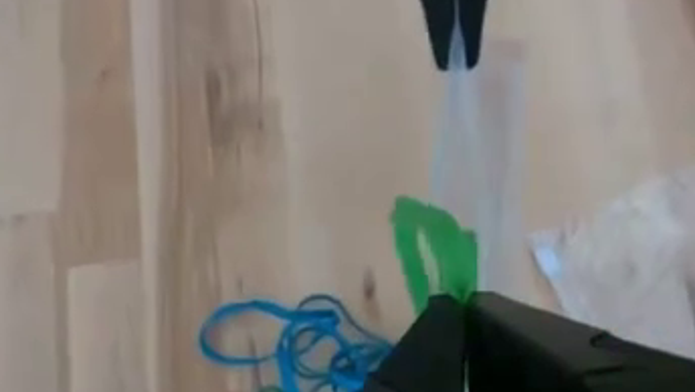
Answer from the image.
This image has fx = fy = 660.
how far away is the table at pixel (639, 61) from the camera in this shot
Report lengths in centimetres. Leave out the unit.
39.4

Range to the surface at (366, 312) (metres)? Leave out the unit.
0.370

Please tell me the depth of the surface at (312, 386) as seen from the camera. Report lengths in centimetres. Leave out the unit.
36.2

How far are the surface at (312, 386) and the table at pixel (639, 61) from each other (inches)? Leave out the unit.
10.9

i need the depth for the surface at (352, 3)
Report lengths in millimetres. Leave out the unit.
415

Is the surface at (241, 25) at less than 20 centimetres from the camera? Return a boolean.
False

